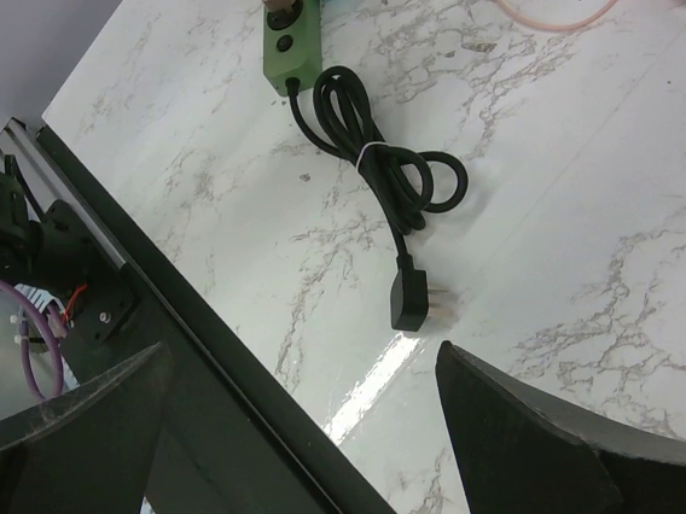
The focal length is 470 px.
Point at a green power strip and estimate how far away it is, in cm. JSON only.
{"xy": [292, 33], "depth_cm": 41.5}
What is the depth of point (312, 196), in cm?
39.6
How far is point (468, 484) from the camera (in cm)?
12.3
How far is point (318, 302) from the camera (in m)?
0.368
